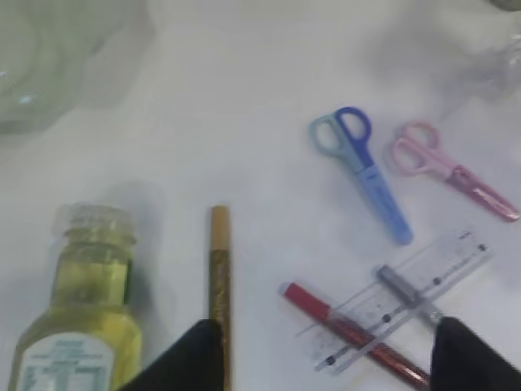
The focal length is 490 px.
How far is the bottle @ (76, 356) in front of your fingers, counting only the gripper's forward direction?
Roughly 11.0 centimeters.
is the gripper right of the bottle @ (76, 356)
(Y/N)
Y.
